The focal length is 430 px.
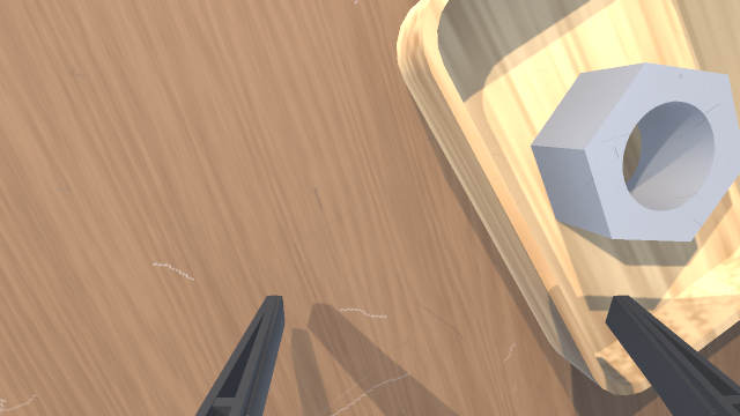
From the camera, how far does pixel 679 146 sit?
107 mm

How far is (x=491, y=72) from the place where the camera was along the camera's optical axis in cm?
10.5

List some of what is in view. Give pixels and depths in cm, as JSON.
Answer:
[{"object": "nut", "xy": [668, 158], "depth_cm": 11.1}, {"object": "tray", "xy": [512, 105], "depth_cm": 10.8}]

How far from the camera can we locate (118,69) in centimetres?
9.1

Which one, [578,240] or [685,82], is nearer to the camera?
[685,82]

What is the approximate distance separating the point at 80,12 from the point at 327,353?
0.095m

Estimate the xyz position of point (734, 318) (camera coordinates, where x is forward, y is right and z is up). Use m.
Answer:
(0.117, 0.099, -0.030)

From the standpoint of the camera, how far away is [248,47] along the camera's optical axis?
0.095 meters

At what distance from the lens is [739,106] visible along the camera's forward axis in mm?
115

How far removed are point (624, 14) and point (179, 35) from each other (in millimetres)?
108

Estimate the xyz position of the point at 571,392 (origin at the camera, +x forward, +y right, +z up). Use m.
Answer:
(0.134, 0.063, -0.057)

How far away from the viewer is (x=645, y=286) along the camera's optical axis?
128mm

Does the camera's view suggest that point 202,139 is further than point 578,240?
No

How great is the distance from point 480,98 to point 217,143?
63 millimetres

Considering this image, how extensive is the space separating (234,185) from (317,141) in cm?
2.2

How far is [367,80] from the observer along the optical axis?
102 millimetres

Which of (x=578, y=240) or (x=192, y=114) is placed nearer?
(x=192, y=114)

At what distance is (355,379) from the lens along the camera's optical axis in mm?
117
